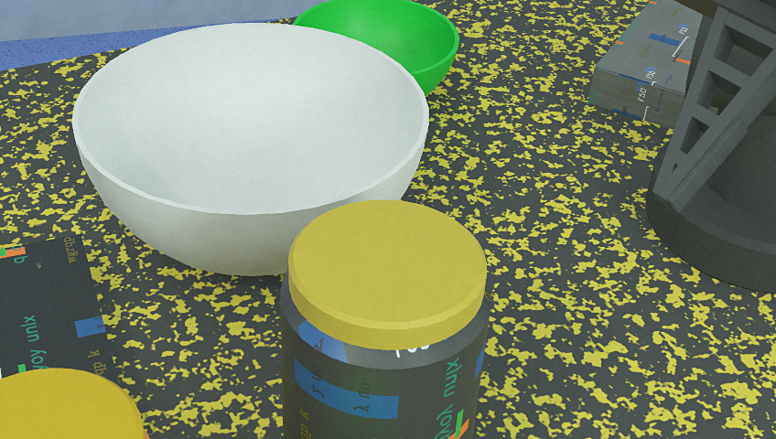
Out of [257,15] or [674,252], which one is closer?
[674,252]

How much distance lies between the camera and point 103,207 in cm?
65.4

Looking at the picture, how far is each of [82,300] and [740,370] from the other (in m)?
0.343

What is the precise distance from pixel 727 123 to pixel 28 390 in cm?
25.3

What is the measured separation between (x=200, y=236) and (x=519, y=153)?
262mm

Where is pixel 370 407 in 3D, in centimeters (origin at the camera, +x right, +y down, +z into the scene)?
(-0.7, 7.6, 43.8)

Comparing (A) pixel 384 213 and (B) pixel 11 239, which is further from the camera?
(B) pixel 11 239

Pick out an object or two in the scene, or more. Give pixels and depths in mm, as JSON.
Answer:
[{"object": "jar", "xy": [382, 325], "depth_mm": 416}]

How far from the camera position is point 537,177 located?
699mm

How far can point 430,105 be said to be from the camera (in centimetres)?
76.1

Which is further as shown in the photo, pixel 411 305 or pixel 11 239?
pixel 11 239

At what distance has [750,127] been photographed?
595mm

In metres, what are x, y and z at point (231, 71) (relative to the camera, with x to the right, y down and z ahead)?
(-0.098, -0.092, 0.682)

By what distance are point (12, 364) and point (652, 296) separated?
342mm

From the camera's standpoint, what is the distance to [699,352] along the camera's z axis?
1.902 ft

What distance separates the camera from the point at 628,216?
26.42 inches

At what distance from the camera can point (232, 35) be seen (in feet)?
2.205

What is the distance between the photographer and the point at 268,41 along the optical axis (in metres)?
0.677
